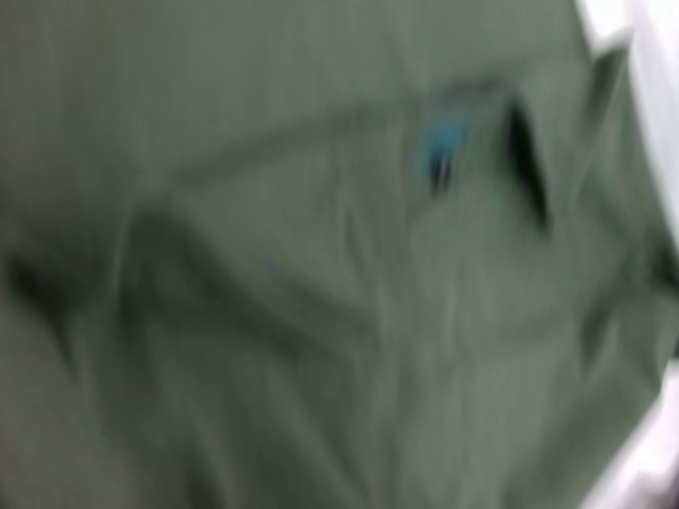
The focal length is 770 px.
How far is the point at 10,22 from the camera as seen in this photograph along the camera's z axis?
0.208 m

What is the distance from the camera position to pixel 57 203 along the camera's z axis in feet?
0.684

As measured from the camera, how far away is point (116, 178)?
0.223 m

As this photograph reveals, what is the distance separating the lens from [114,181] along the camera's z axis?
0.223 metres
